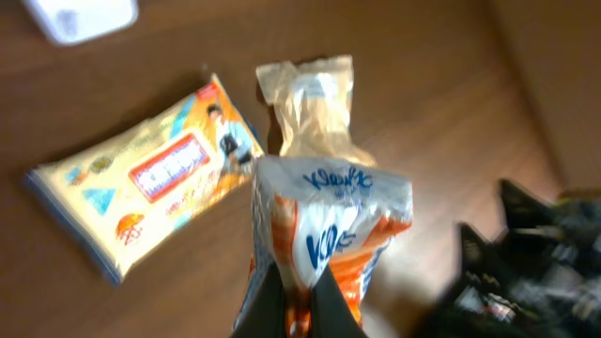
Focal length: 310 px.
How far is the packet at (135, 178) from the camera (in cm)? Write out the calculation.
Physical size ~ 21.8 cm
Opposite edges: (70, 231), (230, 101)
Size in the image = sqrt((230 - 70)**2 + (231 - 101)**2) = 206 px
Distance from the camera = focal length * physical size / size in the image = 310 * 21.8 / 206 = 32.8 cm
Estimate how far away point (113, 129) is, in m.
0.35
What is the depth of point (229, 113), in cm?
37.2
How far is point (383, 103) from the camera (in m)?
0.54
